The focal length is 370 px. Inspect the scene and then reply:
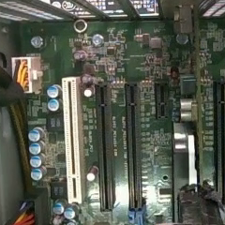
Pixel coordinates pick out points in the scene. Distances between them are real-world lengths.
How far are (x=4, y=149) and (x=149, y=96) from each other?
102mm

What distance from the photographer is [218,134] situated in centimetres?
25.4

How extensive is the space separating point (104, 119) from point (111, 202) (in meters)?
0.060

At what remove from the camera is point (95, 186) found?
0.899ft

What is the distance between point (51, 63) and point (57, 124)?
0.043 metres

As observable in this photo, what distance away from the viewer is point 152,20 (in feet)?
0.828

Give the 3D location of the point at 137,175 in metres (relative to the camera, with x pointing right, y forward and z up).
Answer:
(0.018, 0.269, -0.045)

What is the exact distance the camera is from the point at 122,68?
26.0 cm

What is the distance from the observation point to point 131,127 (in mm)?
264

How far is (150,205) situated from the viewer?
0.892ft

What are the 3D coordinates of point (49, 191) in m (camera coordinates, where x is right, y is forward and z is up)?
(-0.043, 0.277, -0.056)

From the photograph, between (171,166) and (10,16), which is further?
(171,166)

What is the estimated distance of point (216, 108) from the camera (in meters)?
0.252

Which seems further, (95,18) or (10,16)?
(95,18)

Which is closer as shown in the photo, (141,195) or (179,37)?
(179,37)

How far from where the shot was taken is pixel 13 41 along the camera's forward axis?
0.267 m

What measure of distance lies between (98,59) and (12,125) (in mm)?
74
